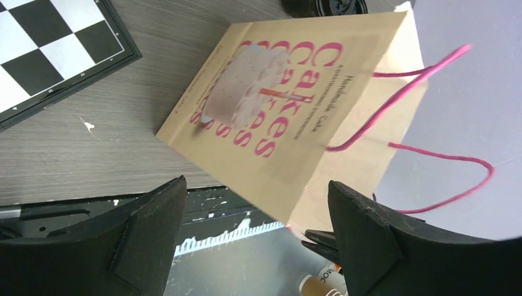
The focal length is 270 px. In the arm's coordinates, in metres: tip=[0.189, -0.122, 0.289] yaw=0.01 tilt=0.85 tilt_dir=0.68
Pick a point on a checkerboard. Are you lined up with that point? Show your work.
Checkerboard: at (62, 41)
Going straight down, the gripper lands at: (116, 102)
Gap right in the picture ≈ -0.044 m
Gap up in the picture ≈ 0.073 m
Picture right, in the arm's axes = (cos(yaw), sin(yaw)) = (cos(0.01), sin(0.01)) = (1.000, 0.010)
Picture up, in the arm's axes = (-sin(yaw), cos(yaw)) = (-0.010, 1.000)
Move = gap right × picture right + gap up × picture up = -0.044 × (1.000, 0.010) + 0.073 × (-0.010, 1.000) = (-0.045, 0.073) m
Target = tip + move = (0.189, -0.122) + (-0.045, 0.073) = (0.144, -0.049) m
Distance to move = √((-0.045)² + 0.073²) = 0.086 m
Lined up (within 0.02 m)? 0.086 ≥ 0.02, so no
